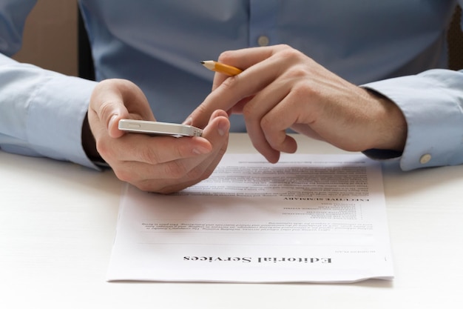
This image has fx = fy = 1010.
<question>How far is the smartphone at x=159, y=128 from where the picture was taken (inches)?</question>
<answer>Around 30.4 inches</answer>
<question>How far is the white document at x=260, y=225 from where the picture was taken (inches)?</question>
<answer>Around 32.0 inches</answer>
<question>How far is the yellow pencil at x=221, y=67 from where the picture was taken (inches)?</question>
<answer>Around 34.5 inches</answer>
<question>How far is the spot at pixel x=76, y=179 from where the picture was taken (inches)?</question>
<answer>Around 35.8 inches</answer>
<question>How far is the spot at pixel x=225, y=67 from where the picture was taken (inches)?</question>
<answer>Around 34.7 inches</answer>
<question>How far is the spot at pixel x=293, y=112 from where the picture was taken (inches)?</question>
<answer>Around 34.2 inches</answer>
